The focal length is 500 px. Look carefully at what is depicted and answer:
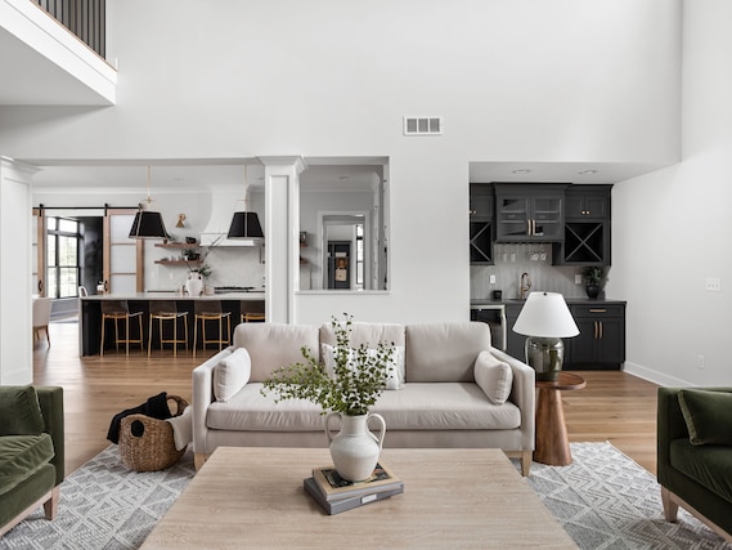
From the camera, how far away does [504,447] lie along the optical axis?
297cm

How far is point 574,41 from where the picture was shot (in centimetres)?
483

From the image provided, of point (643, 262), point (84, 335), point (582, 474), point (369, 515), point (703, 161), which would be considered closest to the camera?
point (369, 515)

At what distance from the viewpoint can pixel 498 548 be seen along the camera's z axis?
1.54 metres

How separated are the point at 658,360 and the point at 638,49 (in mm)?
3160

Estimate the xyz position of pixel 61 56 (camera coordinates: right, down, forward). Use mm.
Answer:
(-2375, -1703, 3837)

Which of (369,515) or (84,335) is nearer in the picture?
(369,515)

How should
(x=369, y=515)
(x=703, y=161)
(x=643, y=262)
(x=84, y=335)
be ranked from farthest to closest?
(x=84, y=335) > (x=643, y=262) > (x=703, y=161) > (x=369, y=515)

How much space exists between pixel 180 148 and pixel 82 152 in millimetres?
925

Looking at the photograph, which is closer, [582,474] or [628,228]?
[582,474]

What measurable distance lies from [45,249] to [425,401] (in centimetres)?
968

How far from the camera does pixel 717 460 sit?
2.08m

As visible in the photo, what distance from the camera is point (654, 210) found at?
547 cm

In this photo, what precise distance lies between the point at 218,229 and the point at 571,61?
627cm

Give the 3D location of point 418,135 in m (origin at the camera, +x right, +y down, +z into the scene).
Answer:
(0.50, -1.33, 4.79)

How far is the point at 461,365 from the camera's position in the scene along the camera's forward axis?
11.6 ft

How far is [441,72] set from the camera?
480 centimetres

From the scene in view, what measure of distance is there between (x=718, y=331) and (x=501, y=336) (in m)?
2.08

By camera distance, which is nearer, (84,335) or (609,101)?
(609,101)

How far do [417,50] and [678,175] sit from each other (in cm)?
286

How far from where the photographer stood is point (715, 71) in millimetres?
4540

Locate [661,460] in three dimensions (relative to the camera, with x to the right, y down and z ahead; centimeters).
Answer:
(142, 89, 245)

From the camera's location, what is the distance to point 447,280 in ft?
15.8
